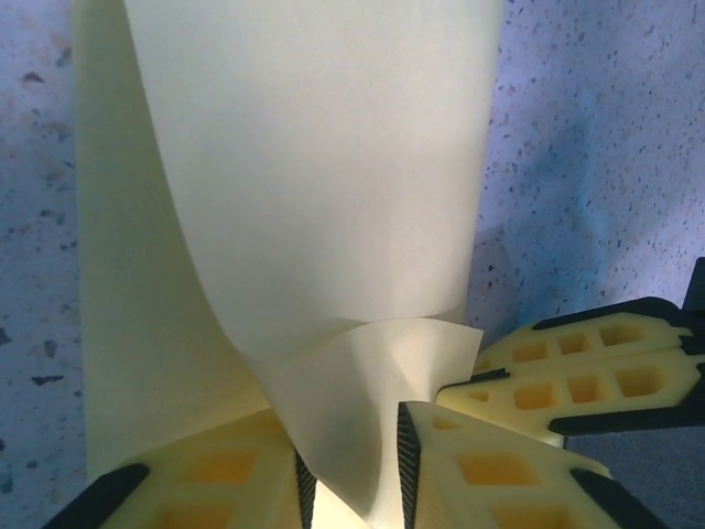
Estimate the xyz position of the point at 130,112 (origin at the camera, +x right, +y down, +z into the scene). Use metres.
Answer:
(-0.038, -0.026, 0.072)

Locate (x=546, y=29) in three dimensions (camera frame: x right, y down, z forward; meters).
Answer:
(0.061, -0.074, 0.133)

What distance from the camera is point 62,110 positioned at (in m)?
0.067

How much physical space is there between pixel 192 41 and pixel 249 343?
0.059 metres

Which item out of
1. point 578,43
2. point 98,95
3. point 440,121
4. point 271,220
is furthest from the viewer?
point 578,43

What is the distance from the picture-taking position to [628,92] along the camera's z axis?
16.9 cm

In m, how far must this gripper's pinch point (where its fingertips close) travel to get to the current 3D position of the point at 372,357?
0.017

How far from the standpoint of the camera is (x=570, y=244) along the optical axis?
0.162 m

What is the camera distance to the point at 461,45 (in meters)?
0.112

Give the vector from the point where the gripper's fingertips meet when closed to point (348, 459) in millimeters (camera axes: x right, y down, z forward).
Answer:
(-2, 8, -1)

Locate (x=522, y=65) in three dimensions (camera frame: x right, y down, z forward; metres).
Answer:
(0.052, -0.060, 0.129)

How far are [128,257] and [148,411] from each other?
31 millimetres

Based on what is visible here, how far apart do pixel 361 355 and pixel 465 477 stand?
4.3 centimetres

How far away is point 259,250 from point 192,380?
0.097 feet

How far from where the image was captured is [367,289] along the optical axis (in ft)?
0.352

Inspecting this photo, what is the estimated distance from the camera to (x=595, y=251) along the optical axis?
17.4 cm

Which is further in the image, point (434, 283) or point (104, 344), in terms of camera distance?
point (434, 283)

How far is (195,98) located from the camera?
0.254ft

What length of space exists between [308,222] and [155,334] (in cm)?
3.8

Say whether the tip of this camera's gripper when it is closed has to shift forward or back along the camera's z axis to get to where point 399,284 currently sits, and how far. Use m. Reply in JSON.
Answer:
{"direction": "forward", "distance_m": 0.020}

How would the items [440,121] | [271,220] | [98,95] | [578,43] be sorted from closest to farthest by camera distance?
[98,95], [271,220], [440,121], [578,43]

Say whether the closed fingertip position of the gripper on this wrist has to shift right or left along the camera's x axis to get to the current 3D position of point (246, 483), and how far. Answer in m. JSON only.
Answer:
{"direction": "left", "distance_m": 0.016}

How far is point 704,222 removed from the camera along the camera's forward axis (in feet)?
0.792

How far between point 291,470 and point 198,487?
16mm

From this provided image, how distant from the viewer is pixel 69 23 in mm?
66

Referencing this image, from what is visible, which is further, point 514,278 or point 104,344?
point 514,278

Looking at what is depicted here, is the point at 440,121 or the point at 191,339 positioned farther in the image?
the point at 440,121
